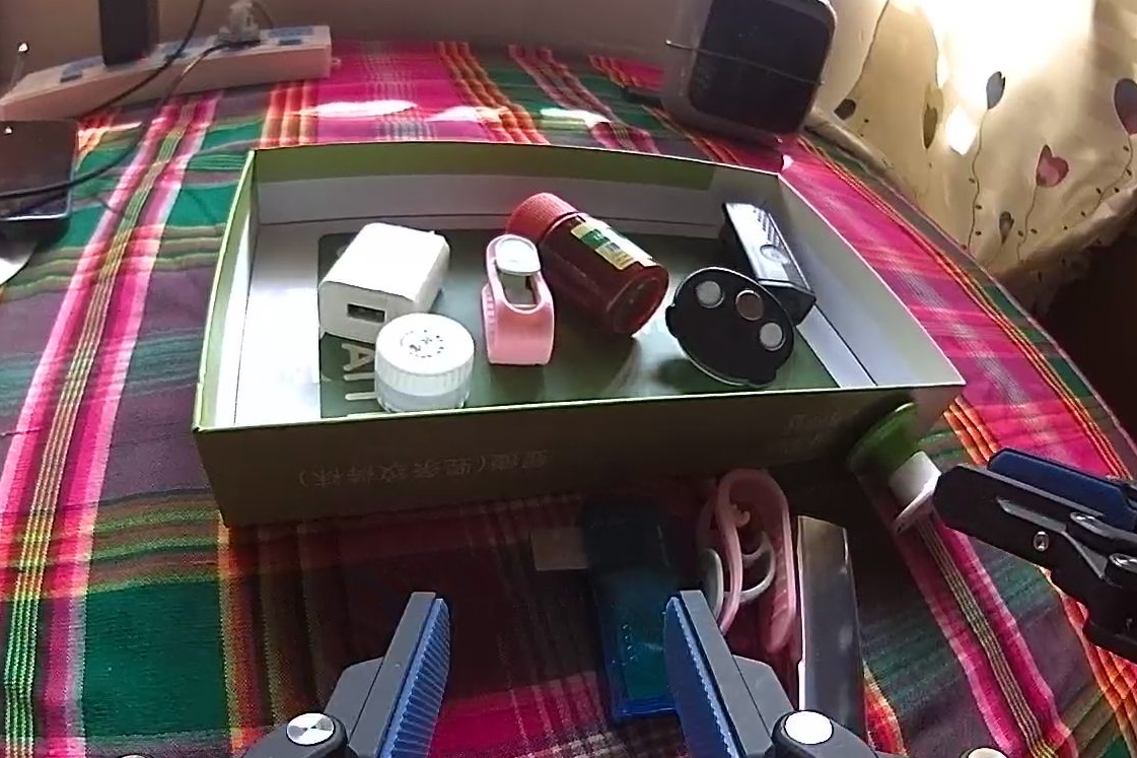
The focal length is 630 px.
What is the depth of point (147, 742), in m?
0.103
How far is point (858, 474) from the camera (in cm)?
19.7
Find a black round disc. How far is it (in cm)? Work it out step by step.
Position in the image: (732, 327)
Opposite edges: (676, 291), (784, 363)
Apparent size = sqrt((784 - 676)^2 + (363 - 291)^2) = 130 px
Actual size: about 4.5 cm
Distance = focal length * actual size / apparent size = 630 * 4.5 / 130 = 21.8 cm
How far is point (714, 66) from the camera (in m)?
0.366
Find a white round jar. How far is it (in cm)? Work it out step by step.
Position in the image: (425, 362)
Opposite edges: (374, 362), (473, 362)
Apparent size = 473 - 374 = 99 px
Actual size: about 2.6 cm
Distance = focal length * actual size / apparent size = 630 * 2.6 / 99 = 16.5 cm
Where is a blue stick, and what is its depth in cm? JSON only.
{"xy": [636, 621], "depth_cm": 13.5}
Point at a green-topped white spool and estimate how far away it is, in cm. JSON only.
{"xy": [895, 459], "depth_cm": 17.7}
